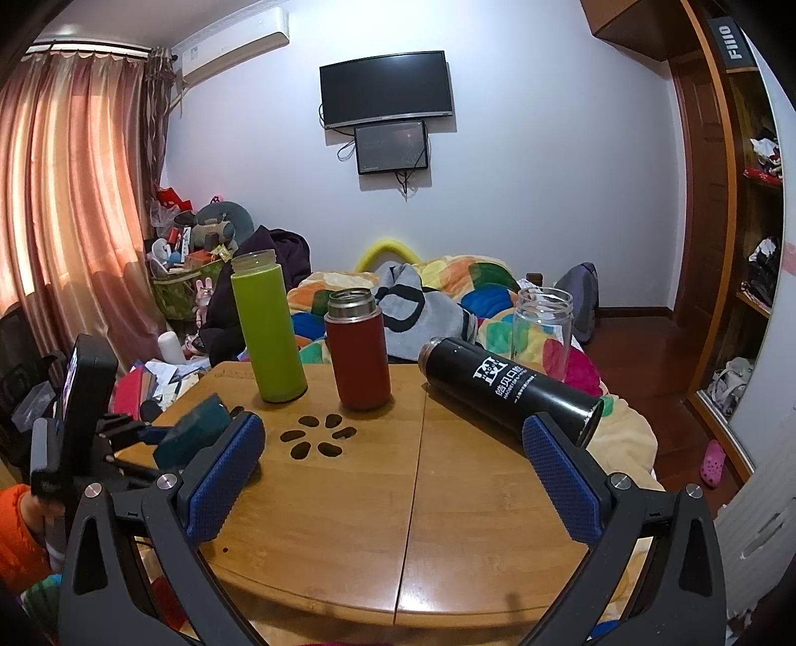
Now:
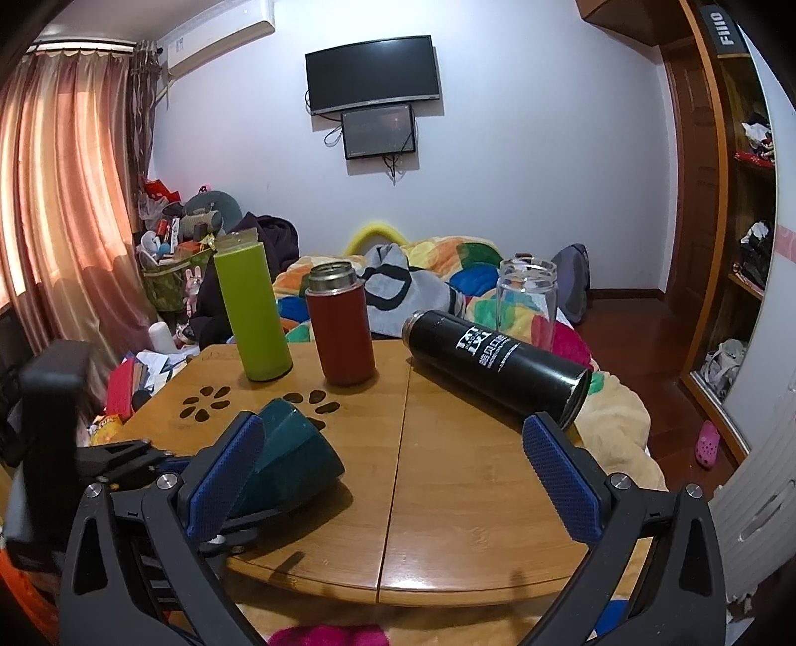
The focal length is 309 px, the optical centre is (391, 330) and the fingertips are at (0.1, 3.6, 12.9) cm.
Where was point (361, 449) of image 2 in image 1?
[378, 476]
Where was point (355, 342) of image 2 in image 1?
[373, 369]
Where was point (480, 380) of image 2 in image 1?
[496, 410]
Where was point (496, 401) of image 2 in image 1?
[511, 430]
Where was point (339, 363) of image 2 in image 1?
[355, 389]
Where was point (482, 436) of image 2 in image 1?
[498, 464]
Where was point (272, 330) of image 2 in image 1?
[287, 351]
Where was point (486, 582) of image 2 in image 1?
[501, 605]
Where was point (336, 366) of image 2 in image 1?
[352, 392]
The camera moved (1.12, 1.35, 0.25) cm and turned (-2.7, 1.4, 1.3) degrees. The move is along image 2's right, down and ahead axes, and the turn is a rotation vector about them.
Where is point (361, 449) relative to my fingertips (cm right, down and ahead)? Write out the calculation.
Match in image 1: (378, 476)
Lens distortion: too large to triangulate
Estimated depth ~ 24.7 cm
Right of the camera ~ -2.5 cm
Down from the camera ~ 10.2 cm
Offset = (right, down, depth) - fingertips = (-2.5, 10.2, 24.7) - (0.1, 3.6, 12.9) = (-2.6, 6.6, 11.8) cm
Between the fingers? no
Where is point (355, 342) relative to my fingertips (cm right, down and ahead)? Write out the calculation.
Match in image 1: (373, 369)
Lens distortion: small
With the camera's turn undone = (373, 369) rotated by (2.7, -1.4, -1.3) degrees = (366, 355)
Shift in y = 355 - 342 = 13 px
Pixels from centre = 355 - 330 = 25 px
Depth = (focal length * move down - pixels from centre * move ahead) / shift = (309 * 1.35 - 25 * 0.25) / 13 = (417.15 - 6.25) / 13 = 410.9 / 13 = 31.6 cm
Right of the camera = (x - centre x) * depth / focal length = (355 - 391) * 31.6 / 309 = -3.7 cm
Down from the camera = (y - centre y) * depth / focal length = (342 - 330) * 31.6 / 309 = 1.2 cm
Offset = (right, down, depth) - fingertips = (-3.7, 1.2, 31.6) - (0.1, 3.6, 12.9) = (-3.8, -2.4, 18.7) cm
Between the fingers? no
